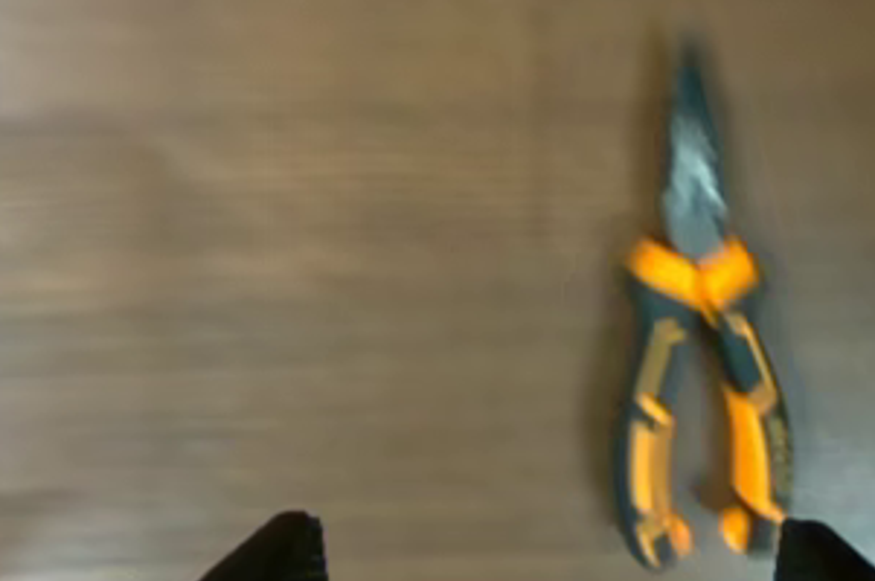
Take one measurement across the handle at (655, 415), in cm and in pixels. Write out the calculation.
Actual size ≈ 10.0 cm
Edges: (649, 567), (662, 248)
Apparent size = √((662 - 649)² + (567 - 248)²) = 319 px
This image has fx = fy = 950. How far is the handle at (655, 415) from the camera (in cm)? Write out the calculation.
Depth = focal length · actual size / apparent size = 950 · 10.0 / 319 = 29.8 cm
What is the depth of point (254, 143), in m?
0.277
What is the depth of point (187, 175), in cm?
27.6
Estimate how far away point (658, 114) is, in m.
0.291
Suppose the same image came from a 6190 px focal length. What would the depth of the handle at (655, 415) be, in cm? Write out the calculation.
Depth = focal length · actual size / apparent size = 6190 · 10.0 / 319 = 194.0 cm
